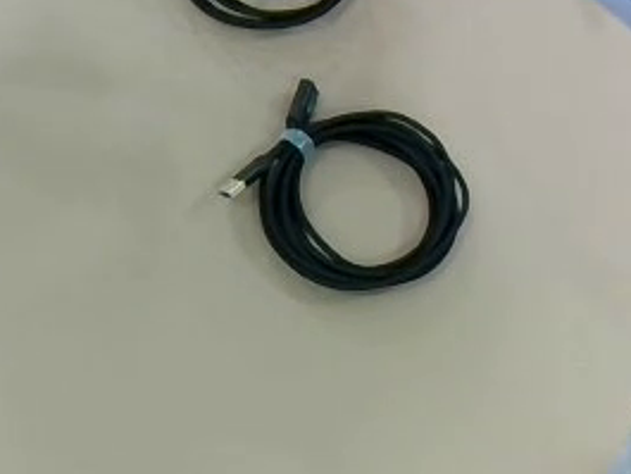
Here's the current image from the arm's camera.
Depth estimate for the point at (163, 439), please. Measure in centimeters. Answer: about 46 centimeters
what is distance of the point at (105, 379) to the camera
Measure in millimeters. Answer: about 469 millimeters
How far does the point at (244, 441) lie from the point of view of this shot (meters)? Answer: about 0.47 meters
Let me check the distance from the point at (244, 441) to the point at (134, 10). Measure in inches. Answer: about 12 inches
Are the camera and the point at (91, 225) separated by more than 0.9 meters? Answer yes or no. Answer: no
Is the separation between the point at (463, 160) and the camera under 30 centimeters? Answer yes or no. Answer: no
